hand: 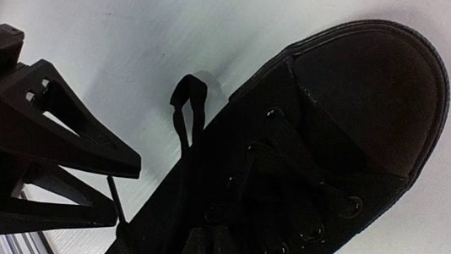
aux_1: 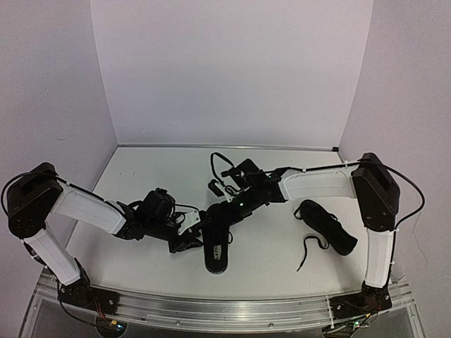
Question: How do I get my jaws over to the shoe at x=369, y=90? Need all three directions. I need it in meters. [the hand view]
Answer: Right: 0.057 m; up: 0.044 m; forward: 0.027 m.

